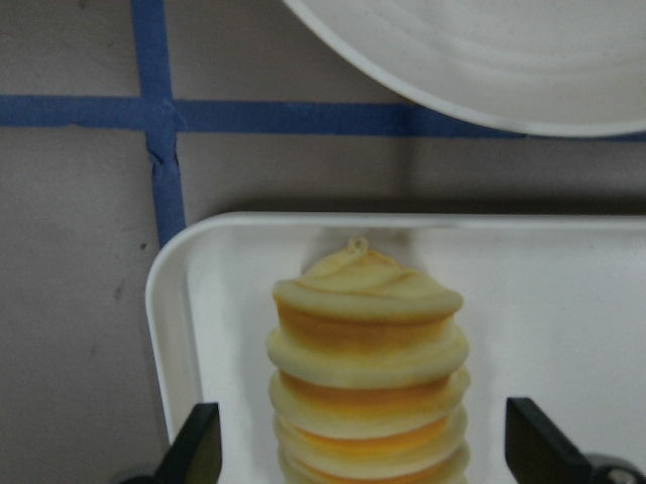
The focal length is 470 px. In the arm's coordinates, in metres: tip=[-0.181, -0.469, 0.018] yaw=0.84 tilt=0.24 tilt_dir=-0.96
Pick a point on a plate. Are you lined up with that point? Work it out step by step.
Plate: at (555, 68)
Spot straight below the gripper: (360, 414)
Error right in the picture ≈ 0.054 m
Error up in the picture ≈ 0.111 m
Picture right, in the arm's axes = (cos(yaw), sin(yaw)) = (cos(0.84), sin(0.84)) = (0.667, 0.745)
Picture up, in the arm's axes = (-sin(yaw), cos(yaw)) = (-0.745, 0.667)
Move = error right × picture right + error up × picture up = 0.054 × (0.667, 0.745) + 0.111 × (-0.745, 0.667) = (-0.047, 0.114) m
Goal = tip + move = (-0.181, -0.469) + (-0.047, 0.114) = (-0.228, -0.355) m
Length of the move = √((-0.047)² + 0.114²) = 0.123 m
Lined up (within 0.02 m)? 0.123 ≥ 0.02, so no
